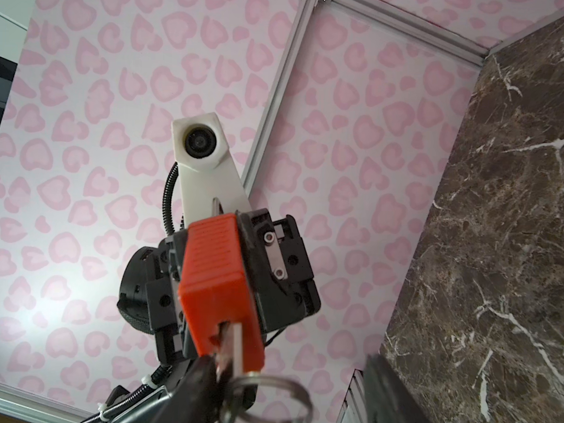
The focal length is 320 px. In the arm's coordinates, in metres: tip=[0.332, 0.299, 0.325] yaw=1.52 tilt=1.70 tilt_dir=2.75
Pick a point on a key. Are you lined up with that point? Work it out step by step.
Key: at (232, 349)
Spot straight below the gripper: right of the image
Offset right in the image ≈ -0.003 m
Offset up in the image ≈ 0.007 m
Image right, in the arm's axes = (cos(yaw), sin(yaw)) = (cos(1.52), sin(1.52)) = (0.051, 0.999)
Image up, in the arm's axes = (-sin(yaw), cos(yaw)) = (-0.999, 0.051)
Move = offset right * image right + offset up * image up = -0.003 * (0.051, 0.999) + 0.007 * (-0.999, 0.051) = (-0.007, -0.003) m
Target = tip + move = (0.332, 0.299) + (-0.007, -0.003) = (0.325, 0.296) m
Length of the move = sqrt((-0.007)^2 + (-0.003)^2) = 0.008 m
Lined up (within 0.02 m)? 0.008 < 0.02, so yes
